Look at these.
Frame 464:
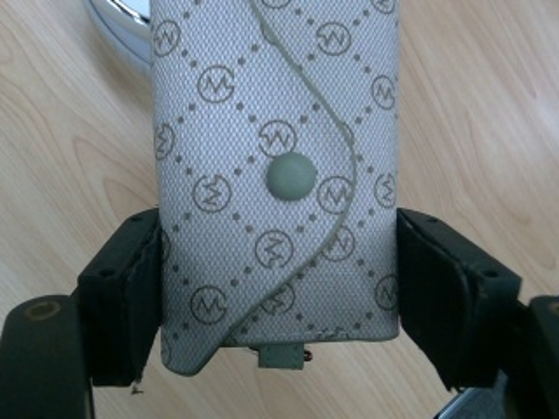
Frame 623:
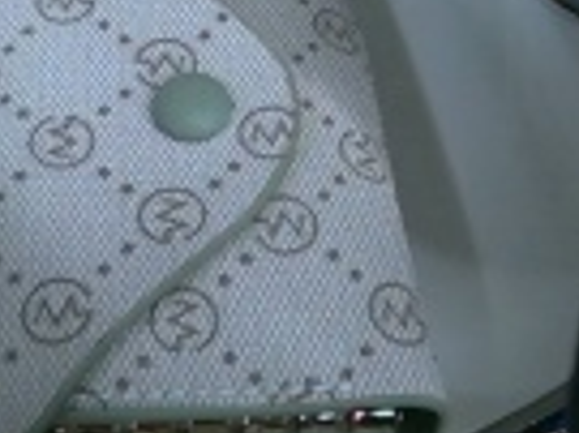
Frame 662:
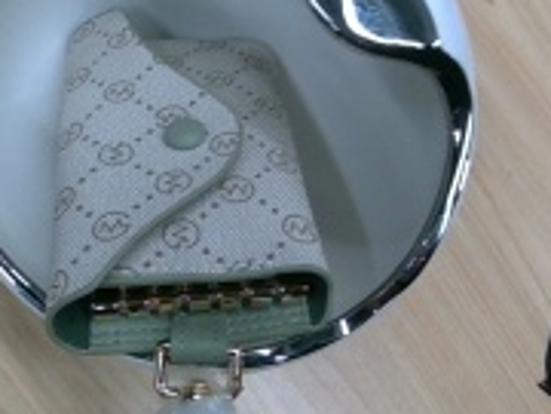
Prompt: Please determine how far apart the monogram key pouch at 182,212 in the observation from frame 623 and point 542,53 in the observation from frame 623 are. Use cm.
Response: 6.4

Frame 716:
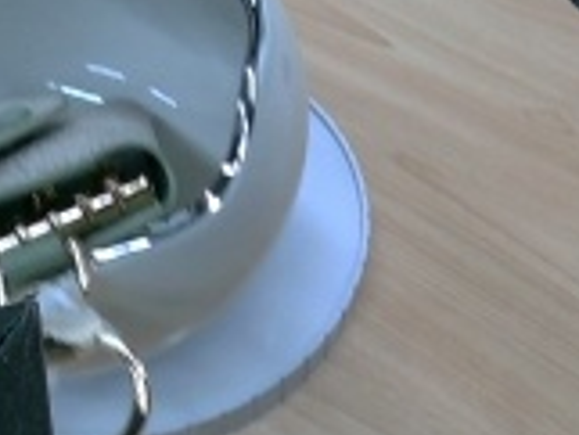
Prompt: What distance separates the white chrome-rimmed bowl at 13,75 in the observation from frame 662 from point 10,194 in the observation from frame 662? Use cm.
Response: 4.0

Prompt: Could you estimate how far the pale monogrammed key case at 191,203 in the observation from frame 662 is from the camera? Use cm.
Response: 15.1

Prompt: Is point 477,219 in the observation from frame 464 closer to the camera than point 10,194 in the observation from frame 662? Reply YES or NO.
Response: NO

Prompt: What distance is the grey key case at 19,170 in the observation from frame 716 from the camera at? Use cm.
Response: 16.1

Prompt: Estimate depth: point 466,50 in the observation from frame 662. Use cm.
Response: 15.0

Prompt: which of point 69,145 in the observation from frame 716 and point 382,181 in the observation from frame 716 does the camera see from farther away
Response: point 382,181 in the observation from frame 716

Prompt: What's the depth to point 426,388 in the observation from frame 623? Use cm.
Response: 11.4

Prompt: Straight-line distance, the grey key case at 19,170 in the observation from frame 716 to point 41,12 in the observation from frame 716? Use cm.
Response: 9.2

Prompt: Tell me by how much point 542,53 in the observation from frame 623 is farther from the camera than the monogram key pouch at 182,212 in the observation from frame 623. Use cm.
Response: 3.1

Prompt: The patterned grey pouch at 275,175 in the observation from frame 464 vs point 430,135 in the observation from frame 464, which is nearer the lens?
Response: patterned grey pouch at 275,175 in the observation from frame 464

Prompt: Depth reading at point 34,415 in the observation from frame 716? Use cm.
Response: 8.9

